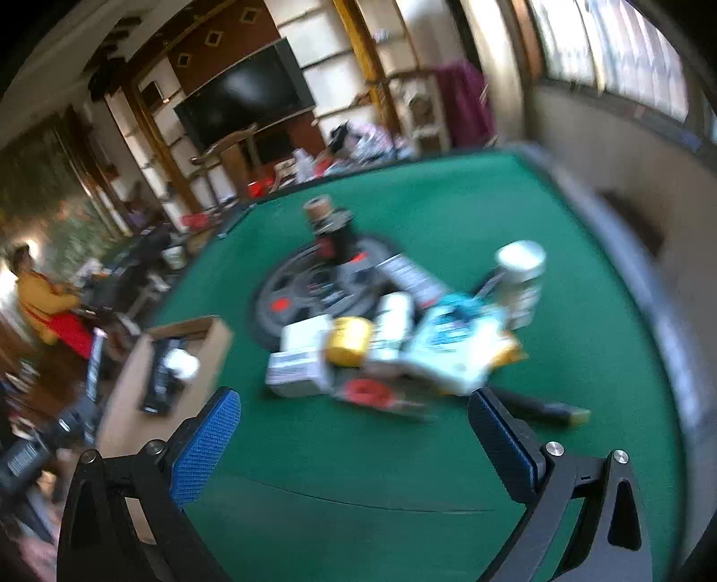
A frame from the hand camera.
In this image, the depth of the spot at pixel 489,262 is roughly 29.7 cm.
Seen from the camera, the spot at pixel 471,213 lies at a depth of 37.4 cm.
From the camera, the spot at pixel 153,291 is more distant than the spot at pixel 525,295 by 197.1 cm.
